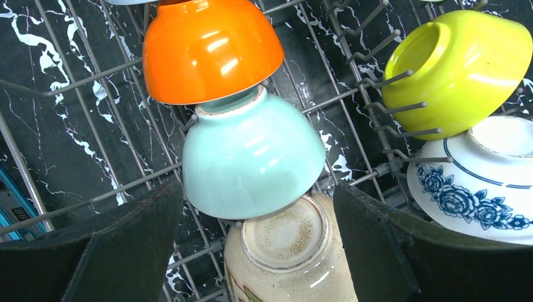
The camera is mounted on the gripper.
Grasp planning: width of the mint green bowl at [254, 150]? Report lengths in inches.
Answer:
4.1 inches
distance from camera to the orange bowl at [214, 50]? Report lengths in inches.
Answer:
7.0 inches
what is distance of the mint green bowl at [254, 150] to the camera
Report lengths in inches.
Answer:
7.1 inches
